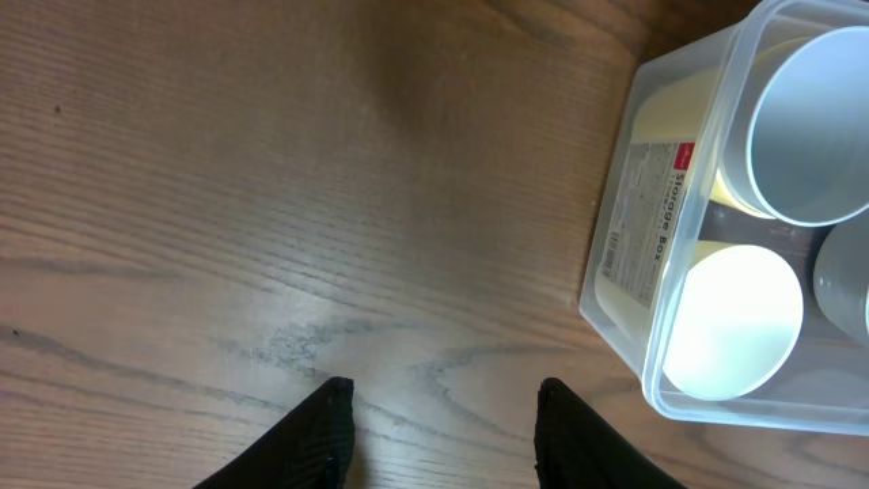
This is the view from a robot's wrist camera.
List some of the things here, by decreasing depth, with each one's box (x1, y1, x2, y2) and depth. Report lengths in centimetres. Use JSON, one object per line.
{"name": "clear plastic storage box", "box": [580, 0, 869, 435], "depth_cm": 34.6}
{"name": "white cup", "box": [664, 240, 804, 401], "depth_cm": 20.7}
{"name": "white cup", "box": [720, 26, 869, 227], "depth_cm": 18.5}

